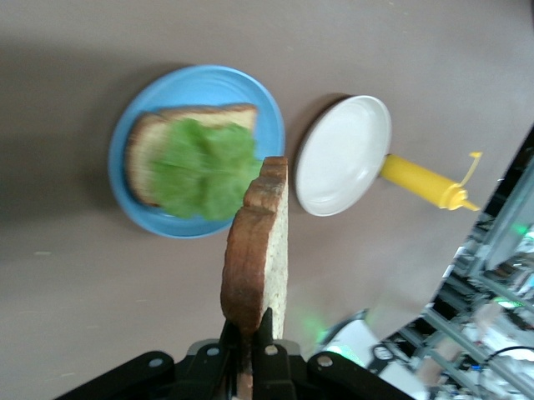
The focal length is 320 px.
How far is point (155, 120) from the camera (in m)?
0.31
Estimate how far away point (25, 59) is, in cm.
24.7
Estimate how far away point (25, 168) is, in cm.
28.0
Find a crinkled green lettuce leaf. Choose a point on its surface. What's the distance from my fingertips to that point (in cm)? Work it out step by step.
Where the fingertips would meet: pixel (249, 325), depth ≈ 16.4 cm
Crinkled green lettuce leaf: pixel (206, 167), depth ≈ 34.3 cm
Forward = object depth - fingertip depth = 34.3 - 16.4 = 17.9 cm
Right of the fingertips ≈ -5.7 cm
Down from the fingertips ≈ -10.1 cm
Distance = √(forward² + right² + down²) = √(17.9² + (-5.7)² + (-10.1)²) = 21.3 cm
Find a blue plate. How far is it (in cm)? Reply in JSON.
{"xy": [201, 85], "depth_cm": 33.0}
